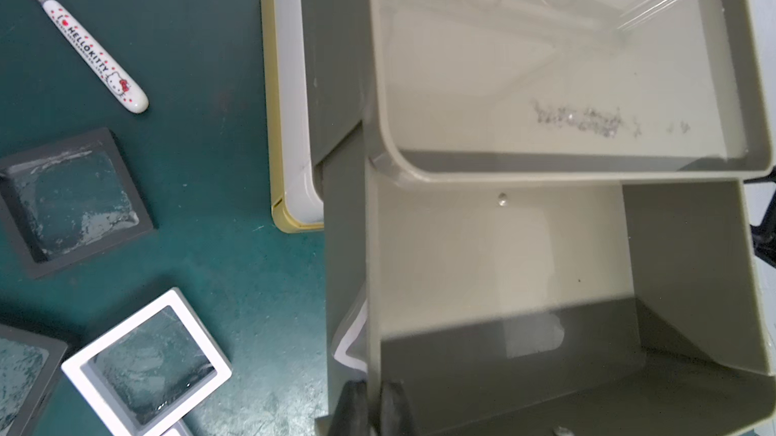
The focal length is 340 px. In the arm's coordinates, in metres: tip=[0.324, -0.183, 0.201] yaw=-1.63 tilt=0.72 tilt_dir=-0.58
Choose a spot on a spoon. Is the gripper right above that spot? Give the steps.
Spoon: at (124, 89)
Spot straight below the gripper: (280, 314)
Gap right in the picture ≈ -0.110 m
Gap up in the picture ≈ 0.146 m
Picture right, in the arm's axes = (cos(yaw), sin(yaw)) = (cos(-1.63), sin(-1.63)) = (-0.059, -0.998)
Picture up, in the arm's axes = (-sin(yaw), cos(yaw)) = (0.998, -0.059)
Move = gap right * picture right + gap up * picture up = -0.110 * (-0.059, -0.998) + 0.146 * (0.998, -0.059) = (0.152, 0.101) m
Goal = tip + move = (0.324, -0.183) + (0.152, 0.101) = (0.476, -0.082) m
Length of the move = sqrt(0.152^2 + 0.101^2) = 0.182 m
Lined up (within 0.02 m)? 0.182 >= 0.02, so no
